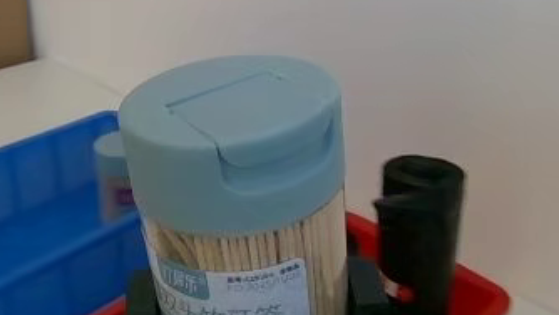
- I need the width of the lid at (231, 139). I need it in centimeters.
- 4.3 centimetres
